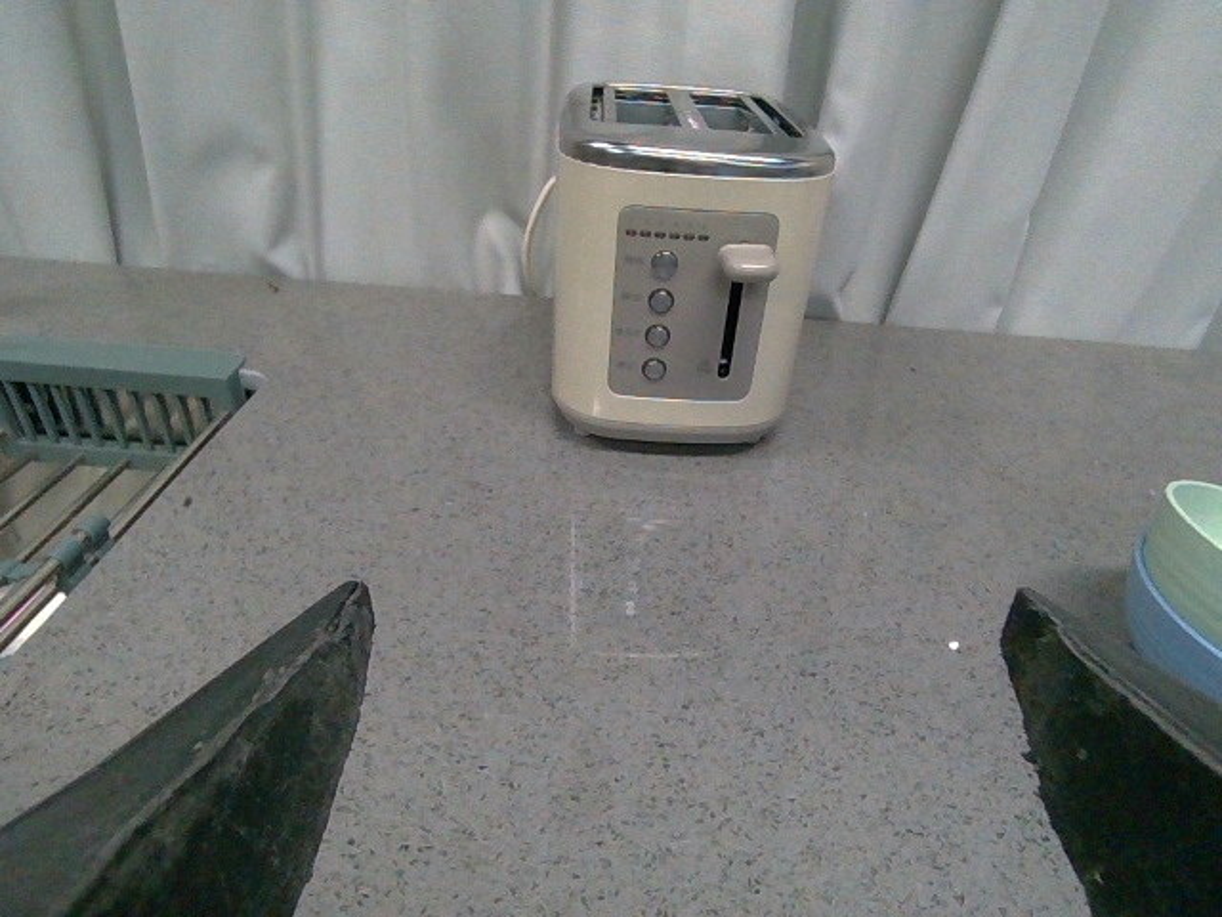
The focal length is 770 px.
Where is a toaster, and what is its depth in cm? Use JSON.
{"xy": [694, 190], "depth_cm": 39.2}
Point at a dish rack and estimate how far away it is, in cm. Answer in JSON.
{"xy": [104, 421], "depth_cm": 58.7}
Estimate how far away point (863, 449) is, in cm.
51.4
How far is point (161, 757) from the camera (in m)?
0.067
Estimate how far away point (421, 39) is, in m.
0.593
